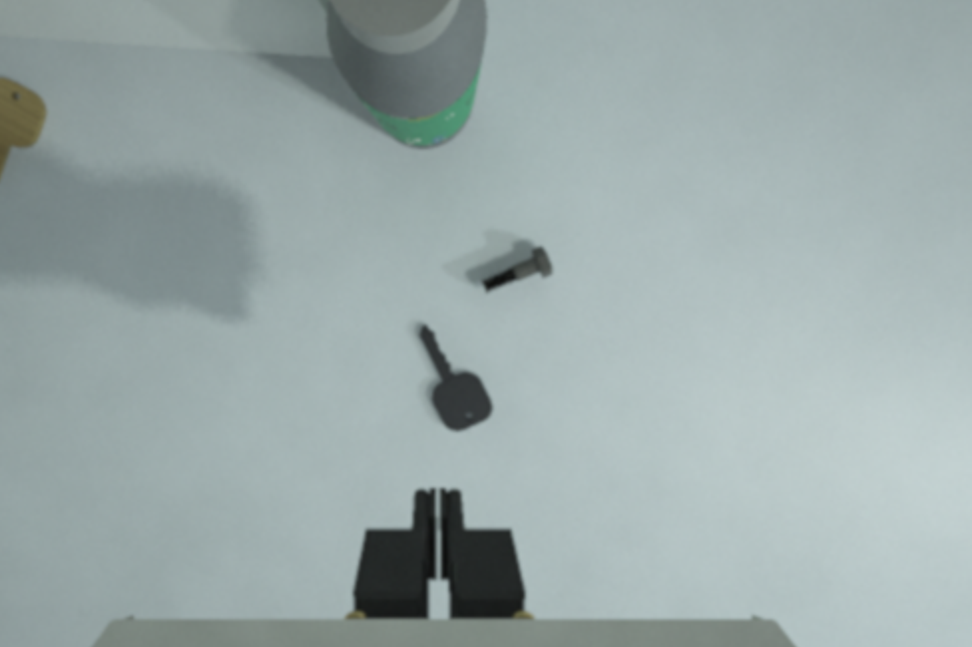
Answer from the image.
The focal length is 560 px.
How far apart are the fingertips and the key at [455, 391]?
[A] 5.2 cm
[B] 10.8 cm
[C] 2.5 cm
[B] 10.8 cm
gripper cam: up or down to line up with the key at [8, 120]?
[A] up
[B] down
[A] up
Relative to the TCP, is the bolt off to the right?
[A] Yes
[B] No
[A] Yes
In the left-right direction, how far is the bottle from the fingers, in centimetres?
Left 0.8 cm.
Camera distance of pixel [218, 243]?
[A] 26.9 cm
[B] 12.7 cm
[A] 26.9 cm
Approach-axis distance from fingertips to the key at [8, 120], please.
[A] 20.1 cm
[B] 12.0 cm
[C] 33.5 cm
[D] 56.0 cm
[B] 12.0 cm
